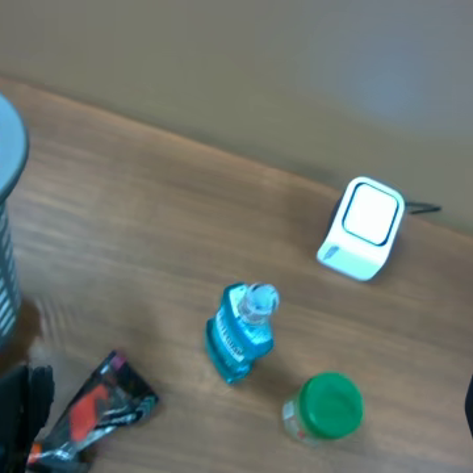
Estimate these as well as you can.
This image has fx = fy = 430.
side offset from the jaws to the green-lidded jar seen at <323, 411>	Right 7 centimeters
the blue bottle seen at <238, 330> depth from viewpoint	42 centimeters
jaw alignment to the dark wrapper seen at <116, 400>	Left 15 centimeters, down 29 centimeters
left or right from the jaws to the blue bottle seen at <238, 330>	Left
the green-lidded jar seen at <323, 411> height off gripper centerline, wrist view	Down 28 centimeters
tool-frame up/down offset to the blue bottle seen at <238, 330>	Down 19 centimeters
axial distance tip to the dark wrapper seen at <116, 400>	26 centimeters
